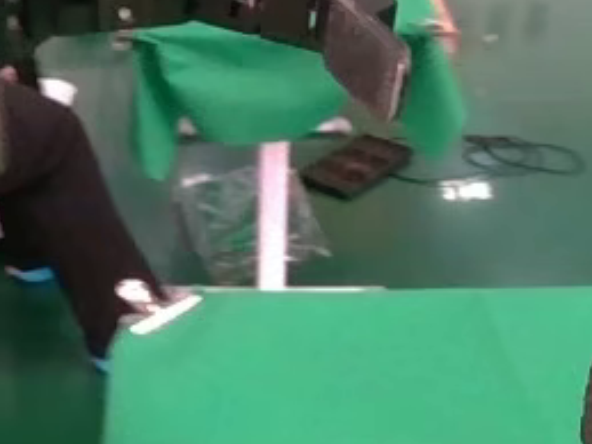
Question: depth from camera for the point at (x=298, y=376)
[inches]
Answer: 32.7

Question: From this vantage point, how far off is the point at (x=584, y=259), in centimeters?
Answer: 214.3

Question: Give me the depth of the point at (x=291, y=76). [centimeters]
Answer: 161.4

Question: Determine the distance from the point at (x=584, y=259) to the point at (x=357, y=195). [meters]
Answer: 0.511

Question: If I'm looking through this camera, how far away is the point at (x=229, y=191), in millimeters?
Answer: 2194

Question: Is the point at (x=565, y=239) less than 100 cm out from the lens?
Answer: No.

